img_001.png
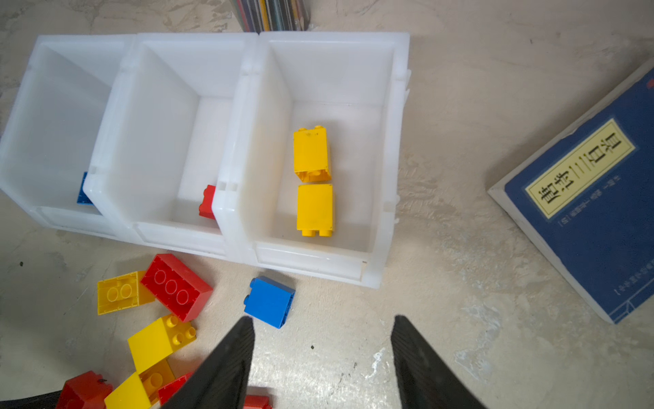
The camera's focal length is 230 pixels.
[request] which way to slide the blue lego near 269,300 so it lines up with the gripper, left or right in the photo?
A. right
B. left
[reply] A. right
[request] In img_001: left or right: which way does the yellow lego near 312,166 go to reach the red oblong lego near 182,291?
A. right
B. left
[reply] B. left
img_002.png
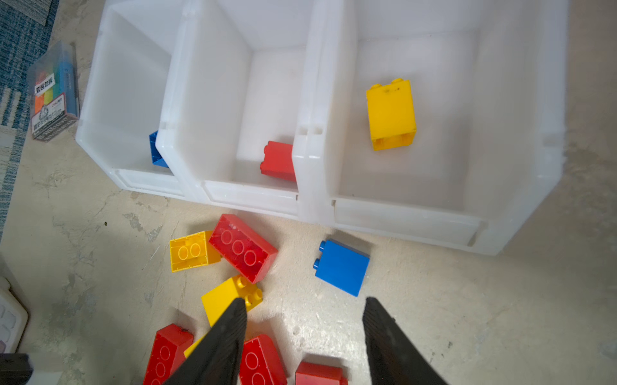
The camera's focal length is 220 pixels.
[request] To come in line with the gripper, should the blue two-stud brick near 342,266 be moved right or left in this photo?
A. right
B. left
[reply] B. left
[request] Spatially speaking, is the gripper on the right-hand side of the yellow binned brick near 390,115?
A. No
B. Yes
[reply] A. No
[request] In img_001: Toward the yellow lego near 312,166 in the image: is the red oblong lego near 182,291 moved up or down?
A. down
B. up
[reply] B. up
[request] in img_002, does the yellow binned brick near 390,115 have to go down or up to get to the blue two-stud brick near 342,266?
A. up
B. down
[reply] B. down
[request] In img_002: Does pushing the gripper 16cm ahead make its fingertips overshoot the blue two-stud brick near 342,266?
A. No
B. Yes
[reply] B. Yes
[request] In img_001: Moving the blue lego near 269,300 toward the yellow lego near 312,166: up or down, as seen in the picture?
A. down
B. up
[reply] B. up
